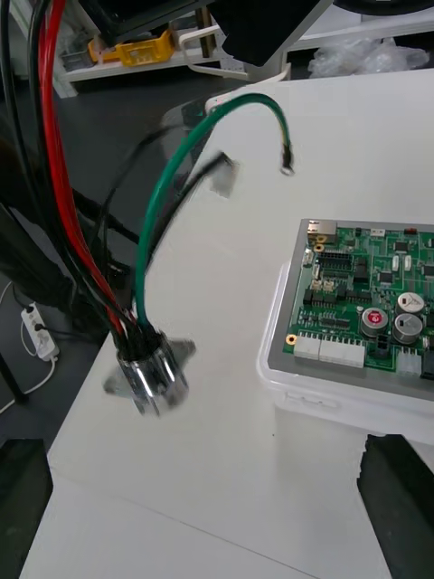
1. the depth at the point at (194, 356)? Tell me briefly.
46.7 cm, roughly.
2. What's the depth of the point at (279, 241) in this frame? Tell me briefly.
Roughly 54.6 cm from the viewpoint.
3. Are the camera and the point at (355, 60) separated by more than 150 cm? (Y/N)
Y
4. How far into the scene is the point at (207, 55), counting from the camera? Tell me briefly.
Depth: 210.1 cm.
5. Looking at this photo, what's the depth of the point at (358, 545)? Tell me briefly.
About 31.2 cm from the camera.
6. Range to the point at (180, 24)? Tell me briefly.
Looks like 229.3 cm.
